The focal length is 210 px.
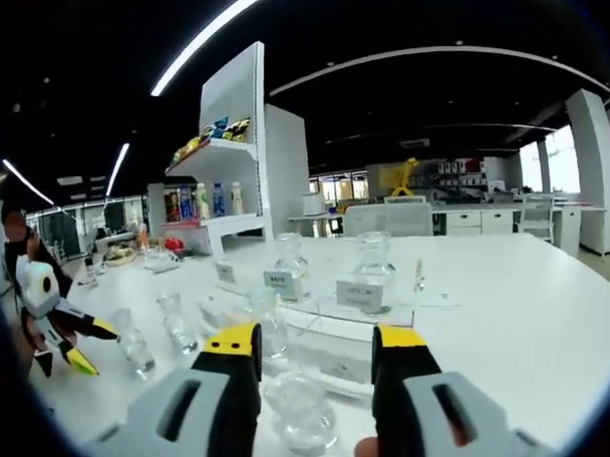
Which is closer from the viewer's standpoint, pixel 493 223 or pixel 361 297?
pixel 361 297

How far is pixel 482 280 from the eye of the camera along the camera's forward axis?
339 millimetres

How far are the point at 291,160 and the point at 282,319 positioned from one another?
3.269 metres

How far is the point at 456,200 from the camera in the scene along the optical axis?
13.370 feet

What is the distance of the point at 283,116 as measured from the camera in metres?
3.133

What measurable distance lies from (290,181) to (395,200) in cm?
174.4

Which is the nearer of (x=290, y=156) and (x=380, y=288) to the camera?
(x=380, y=288)

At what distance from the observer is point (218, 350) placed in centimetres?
6.8

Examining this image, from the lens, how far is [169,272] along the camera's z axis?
66.9 cm

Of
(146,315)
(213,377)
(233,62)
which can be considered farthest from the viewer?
(233,62)

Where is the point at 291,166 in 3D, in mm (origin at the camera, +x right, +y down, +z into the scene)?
(-223, -985, 3285)

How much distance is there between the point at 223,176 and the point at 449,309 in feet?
4.209

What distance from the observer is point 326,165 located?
536.8 cm

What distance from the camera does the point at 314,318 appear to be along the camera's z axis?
22.9 cm

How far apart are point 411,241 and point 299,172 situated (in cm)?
286.6

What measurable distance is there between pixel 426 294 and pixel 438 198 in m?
5.069

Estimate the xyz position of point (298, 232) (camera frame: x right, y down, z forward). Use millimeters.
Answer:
(-102, 55, 3312)

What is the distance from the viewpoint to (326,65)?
2111mm

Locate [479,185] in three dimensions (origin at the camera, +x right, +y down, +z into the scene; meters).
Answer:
(4.089, -1.003, 3.677)

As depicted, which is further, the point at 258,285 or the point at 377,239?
the point at 258,285

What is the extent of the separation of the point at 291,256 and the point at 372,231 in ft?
2.704

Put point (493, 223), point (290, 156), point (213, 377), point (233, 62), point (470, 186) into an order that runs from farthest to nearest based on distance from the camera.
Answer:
1. point (470, 186)
2. point (290, 156)
3. point (493, 223)
4. point (233, 62)
5. point (213, 377)

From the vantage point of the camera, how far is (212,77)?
1.283 metres
